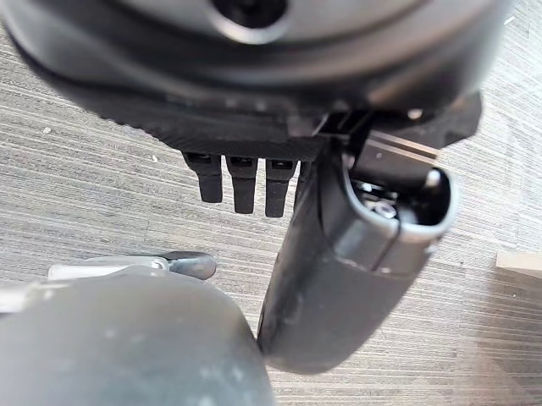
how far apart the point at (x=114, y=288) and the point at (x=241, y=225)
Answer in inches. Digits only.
18.3
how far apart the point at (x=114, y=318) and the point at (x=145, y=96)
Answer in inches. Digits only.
2.8
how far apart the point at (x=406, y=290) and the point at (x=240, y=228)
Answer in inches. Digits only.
20.2
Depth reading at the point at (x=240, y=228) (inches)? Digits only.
22.1
